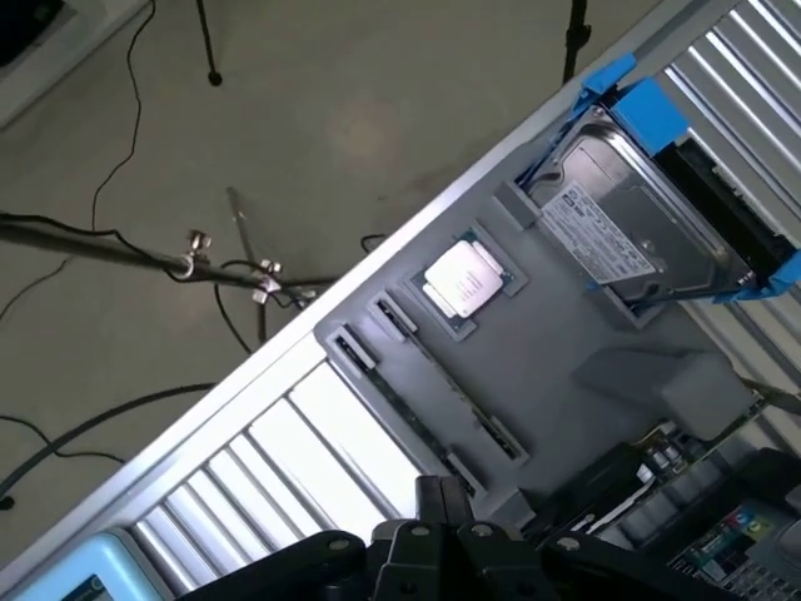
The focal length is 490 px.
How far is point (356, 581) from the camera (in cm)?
9.8
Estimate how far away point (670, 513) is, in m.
0.338
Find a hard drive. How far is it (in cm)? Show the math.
Location: (610, 205)
Edge pixels: (555, 149), (692, 297)
Size in pixels = sqrt((692 - 555)^2 + (297 - 149)^2) = 202 px
Physical size ≈ 9.8 cm
Distance = focal length * physical size / size in pixels = 490 * 9.8 / 202 = 23.8 cm
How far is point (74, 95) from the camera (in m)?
1.239
